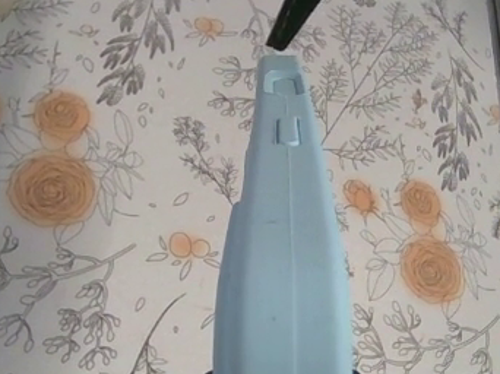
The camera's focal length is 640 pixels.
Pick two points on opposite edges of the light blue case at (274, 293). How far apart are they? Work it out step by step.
Physical size ≈ 1.4 cm
Edge pixels: (218, 293), (348, 293)
Apparent size = 348 - 218 = 130 px
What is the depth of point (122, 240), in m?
0.297
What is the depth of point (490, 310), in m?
0.352
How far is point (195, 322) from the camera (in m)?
0.292
